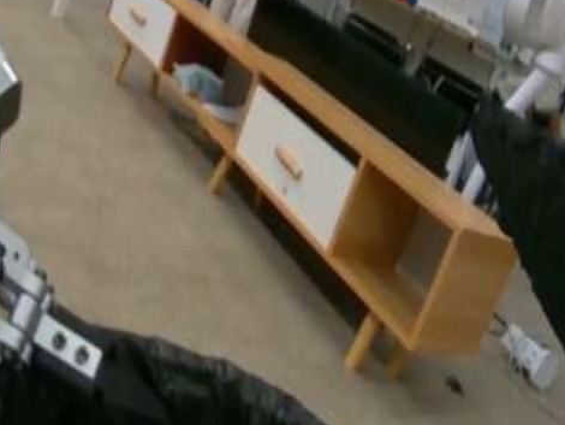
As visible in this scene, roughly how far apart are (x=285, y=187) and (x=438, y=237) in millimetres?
425

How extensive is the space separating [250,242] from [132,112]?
71.2cm

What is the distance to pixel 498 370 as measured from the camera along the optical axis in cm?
207.8

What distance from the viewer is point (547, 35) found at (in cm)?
189.4

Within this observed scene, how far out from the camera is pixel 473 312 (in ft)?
4.98

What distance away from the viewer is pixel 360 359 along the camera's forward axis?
5.051 feet

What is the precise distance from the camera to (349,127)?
1.69 metres

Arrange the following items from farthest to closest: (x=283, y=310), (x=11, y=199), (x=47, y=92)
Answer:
(x=47, y=92) → (x=283, y=310) → (x=11, y=199)

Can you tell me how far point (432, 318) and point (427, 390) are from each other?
0.34 meters

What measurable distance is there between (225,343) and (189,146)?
3.430 ft

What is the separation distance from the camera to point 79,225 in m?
1.38

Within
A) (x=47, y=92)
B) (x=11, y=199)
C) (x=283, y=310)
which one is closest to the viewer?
(x=11, y=199)

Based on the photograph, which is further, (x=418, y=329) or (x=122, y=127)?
(x=122, y=127)

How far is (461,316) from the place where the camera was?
1.49 meters

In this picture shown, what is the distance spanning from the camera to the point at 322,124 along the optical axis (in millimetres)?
1696

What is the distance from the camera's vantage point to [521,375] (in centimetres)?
214.6

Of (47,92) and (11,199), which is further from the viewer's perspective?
(47,92)

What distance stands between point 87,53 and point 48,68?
410 millimetres

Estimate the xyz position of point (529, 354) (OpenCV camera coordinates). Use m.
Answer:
(0.790, 0.338, 2.101)

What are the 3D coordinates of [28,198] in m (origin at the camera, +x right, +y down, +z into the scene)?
(-0.612, -0.023, 1.345)

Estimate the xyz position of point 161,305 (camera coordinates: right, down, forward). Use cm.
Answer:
(-27.2, 15.5, 130.5)

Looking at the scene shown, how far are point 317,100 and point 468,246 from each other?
563 mm
